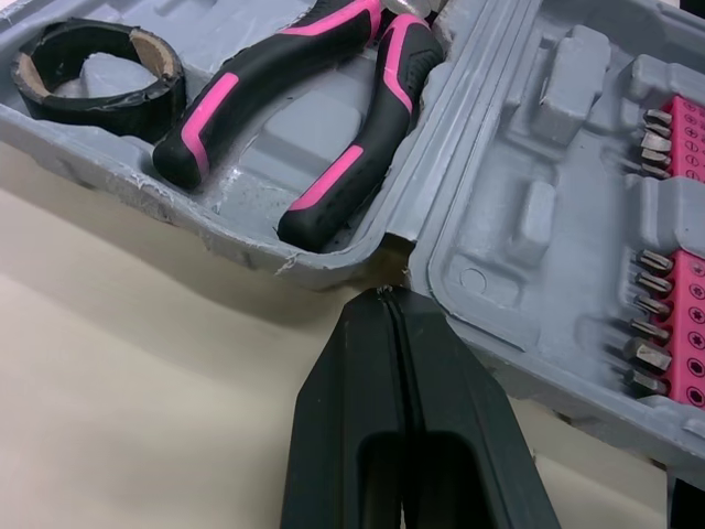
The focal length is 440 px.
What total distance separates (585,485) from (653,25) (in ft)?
0.644

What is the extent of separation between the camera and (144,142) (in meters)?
0.114

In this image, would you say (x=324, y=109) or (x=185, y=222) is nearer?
(x=185, y=222)

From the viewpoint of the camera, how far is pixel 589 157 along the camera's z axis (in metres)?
0.159

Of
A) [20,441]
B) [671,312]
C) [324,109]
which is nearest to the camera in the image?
[20,441]

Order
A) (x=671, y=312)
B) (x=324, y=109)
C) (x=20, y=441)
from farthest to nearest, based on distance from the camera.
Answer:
(x=324, y=109)
(x=671, y=312)
(x=20, y=441)

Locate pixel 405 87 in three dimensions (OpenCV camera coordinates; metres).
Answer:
(0.018, -0.055, 0.133)

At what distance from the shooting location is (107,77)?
0.120 meters

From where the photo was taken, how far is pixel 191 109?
0.358ft

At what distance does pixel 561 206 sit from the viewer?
0.144m

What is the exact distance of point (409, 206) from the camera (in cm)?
11.0

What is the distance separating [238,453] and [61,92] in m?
0.111

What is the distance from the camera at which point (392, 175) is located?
0.117 m

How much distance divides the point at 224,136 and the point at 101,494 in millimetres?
89

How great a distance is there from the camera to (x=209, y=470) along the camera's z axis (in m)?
0.099

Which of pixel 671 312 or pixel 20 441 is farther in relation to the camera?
pixel 671 312

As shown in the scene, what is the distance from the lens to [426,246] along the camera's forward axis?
10.4 centimetres

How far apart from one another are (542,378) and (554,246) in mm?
59

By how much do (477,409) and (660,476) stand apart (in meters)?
0.079

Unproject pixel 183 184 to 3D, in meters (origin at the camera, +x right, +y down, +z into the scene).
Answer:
(-0.042, -0.020, 0.108)

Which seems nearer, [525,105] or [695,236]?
[695,236]

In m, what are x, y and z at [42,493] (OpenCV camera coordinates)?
(-0.066, 0.049, 0.092)

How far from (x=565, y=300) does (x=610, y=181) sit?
58 millimetres
